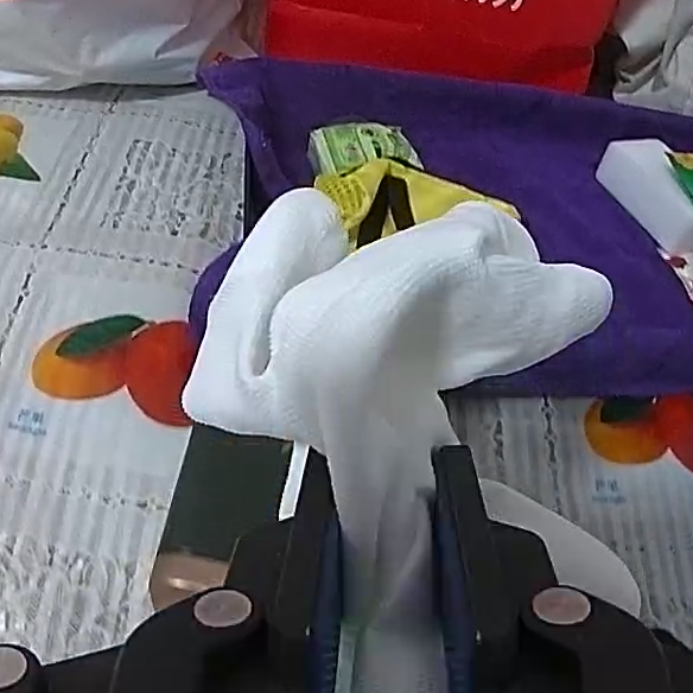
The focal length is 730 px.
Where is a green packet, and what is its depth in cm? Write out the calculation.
Location: (341, 146)
Endpoints: (309, 150), (409, 142)
Span in the image = √((409 - 309)² + (150 - 142)²) = 100 px
True span ≈ 5.3 cm
Distance from the camera = focal length × true span / span in the image = 730 × 5.3 / 100 = 38.7 cm
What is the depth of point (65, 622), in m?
0.214
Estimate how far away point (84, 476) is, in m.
0.255
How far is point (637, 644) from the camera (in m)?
0.070
